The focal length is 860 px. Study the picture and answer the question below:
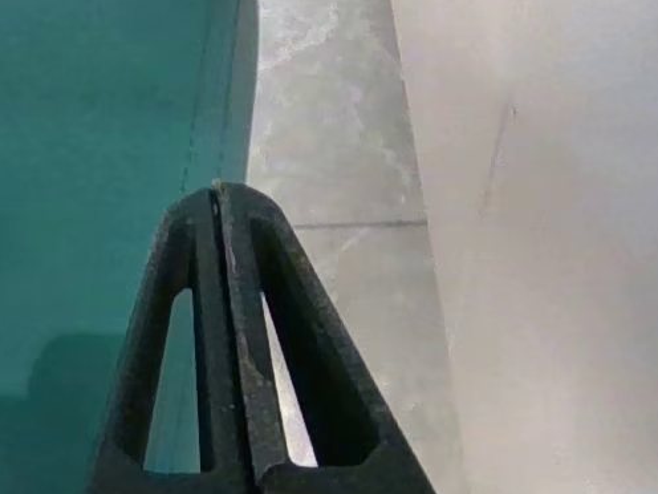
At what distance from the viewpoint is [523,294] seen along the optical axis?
49.7 cm

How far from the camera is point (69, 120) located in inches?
8.45

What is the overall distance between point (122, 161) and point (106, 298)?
0.039m

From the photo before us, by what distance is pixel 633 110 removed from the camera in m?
0.330

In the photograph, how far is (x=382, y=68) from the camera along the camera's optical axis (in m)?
1.171

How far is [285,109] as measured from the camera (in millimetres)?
1123

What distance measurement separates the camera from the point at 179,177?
20.8 cm

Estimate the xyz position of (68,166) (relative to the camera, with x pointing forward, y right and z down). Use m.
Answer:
(0.206, -0.065, -0.020)

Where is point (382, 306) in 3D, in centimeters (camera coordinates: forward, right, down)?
(92.4, 5.1, 6.1)

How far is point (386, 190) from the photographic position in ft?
3.379

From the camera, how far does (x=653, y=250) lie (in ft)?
1.023

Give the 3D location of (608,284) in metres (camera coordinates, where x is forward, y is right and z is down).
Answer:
(0.358, 0.105, 0.014)

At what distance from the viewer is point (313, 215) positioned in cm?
100.3

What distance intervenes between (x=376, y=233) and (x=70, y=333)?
2.676ft

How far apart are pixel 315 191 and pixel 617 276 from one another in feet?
2.290
